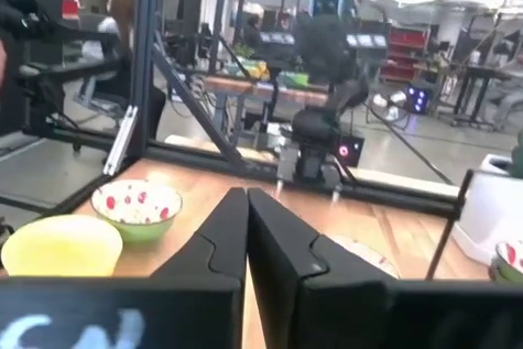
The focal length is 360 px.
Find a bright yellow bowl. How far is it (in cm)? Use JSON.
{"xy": [68, 246], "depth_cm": 42.6}
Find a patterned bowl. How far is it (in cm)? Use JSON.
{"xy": [137, 204], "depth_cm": 53.5}
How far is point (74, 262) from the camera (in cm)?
42.9
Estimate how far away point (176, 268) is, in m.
0.059
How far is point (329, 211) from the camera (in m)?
0.684
